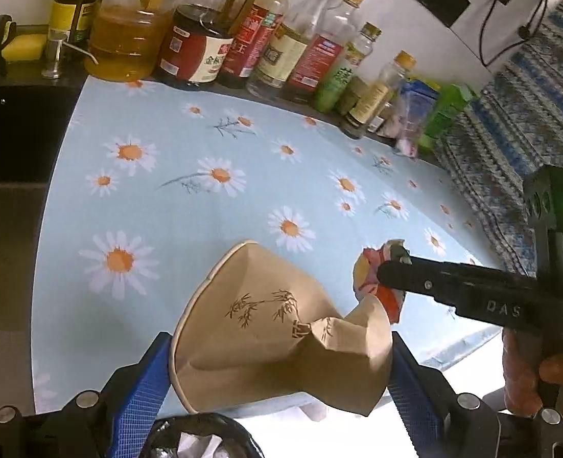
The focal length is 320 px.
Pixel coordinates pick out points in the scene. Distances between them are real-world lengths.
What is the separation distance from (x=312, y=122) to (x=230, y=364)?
0.511m

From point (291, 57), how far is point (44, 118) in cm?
38.3

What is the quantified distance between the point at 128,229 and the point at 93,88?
241mm

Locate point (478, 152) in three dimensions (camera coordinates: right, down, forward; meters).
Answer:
(0.522, -0.214, 0.704)

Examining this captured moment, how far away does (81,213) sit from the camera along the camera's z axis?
239mm

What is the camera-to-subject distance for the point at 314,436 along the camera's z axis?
3.389 feet

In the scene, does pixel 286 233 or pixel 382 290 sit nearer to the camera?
pixel 382 290

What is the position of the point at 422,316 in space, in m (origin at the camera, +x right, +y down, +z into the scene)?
(0.186, 0.112, 0.373)

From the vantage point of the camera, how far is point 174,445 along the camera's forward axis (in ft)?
1.514

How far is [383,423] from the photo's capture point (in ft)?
3.900

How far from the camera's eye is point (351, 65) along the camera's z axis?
51.9 cm

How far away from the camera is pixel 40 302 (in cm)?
17.8

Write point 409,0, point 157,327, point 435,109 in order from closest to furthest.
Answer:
1. point 157,327
2. point 409,0
3. point 435,109

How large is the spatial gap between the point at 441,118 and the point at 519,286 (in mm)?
688

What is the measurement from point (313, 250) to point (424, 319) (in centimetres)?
18.0

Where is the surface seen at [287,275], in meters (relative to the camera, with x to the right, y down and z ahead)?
(0.002, 0.018, 0.121)

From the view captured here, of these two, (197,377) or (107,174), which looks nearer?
(197,377)

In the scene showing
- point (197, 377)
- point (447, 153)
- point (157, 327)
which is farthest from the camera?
point (447, 153)

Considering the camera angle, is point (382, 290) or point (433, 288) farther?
point (382, 290)

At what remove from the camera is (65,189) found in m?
0.242

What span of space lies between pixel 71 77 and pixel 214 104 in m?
0.222

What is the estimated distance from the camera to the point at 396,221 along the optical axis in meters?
0.477

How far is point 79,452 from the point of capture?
46 mm
